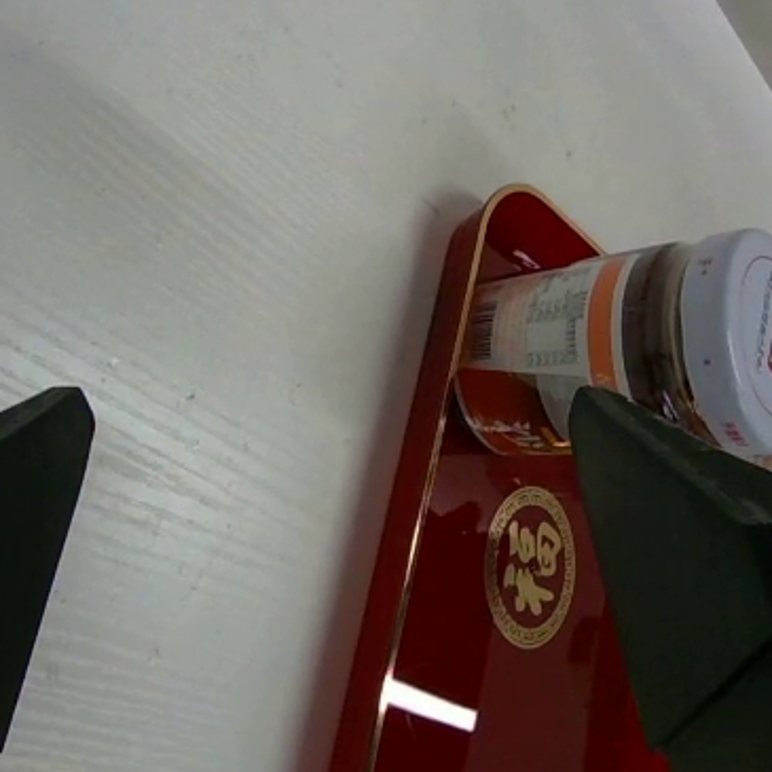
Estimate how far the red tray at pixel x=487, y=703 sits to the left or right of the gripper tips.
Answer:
Right by 49 mm.
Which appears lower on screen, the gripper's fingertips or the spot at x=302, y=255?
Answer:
The gripper's fingertips.
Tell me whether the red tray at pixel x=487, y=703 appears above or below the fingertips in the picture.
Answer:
Below.
